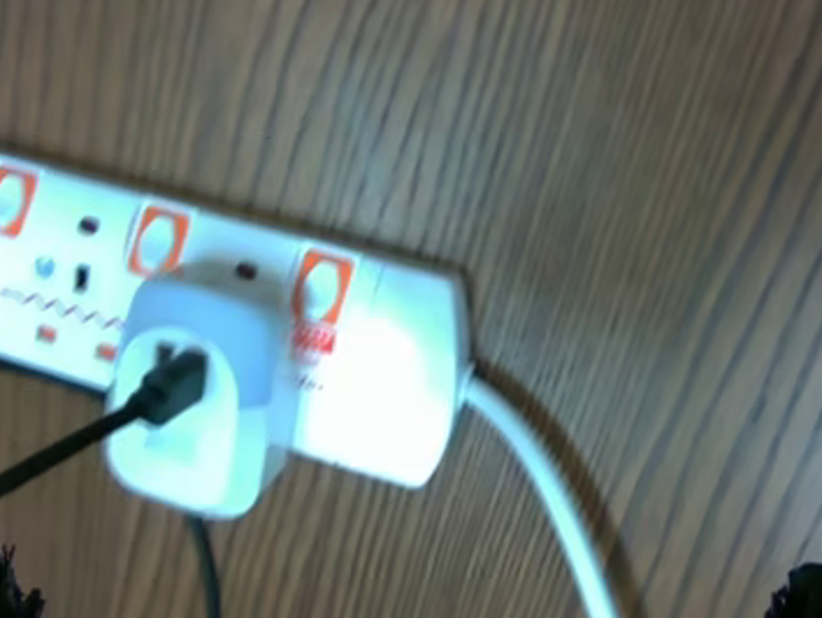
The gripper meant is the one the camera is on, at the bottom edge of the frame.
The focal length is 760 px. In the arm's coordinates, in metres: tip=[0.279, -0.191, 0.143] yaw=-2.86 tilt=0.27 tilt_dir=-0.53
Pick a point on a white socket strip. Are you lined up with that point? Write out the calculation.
White socket strip: pixel (19, 247)
Going straight down, the gripper lands at: (510, 323)
Error right in the picture ≈ -0.158 m
Error up in the picture ≈ 0.023 m
Picture right, in the arm's axes = (cos(yaw), sin(yaw)) = (cos(-2.86), sin(-2.86)) = (-0.961, -0.278)
Picture up, in the arm's axes = (-sin(yaw), cos(yaw)) = (0.278, -0.961)
Move = error right · picture right + error up · picture up = -0.158 · (-0.961, -0.278) + 0.023 · (0.278, -0.961) = (0.158, 0.022) m
Target = tip + move = (0.279, -0.191) + (0.158, 0.022) = (0.437, -0.169) m
Length of the move = √(0.158² + 0.022²) = 0.160 m
Lined up (within 0.02 m)? 0.160 ≥ 0.02, so no
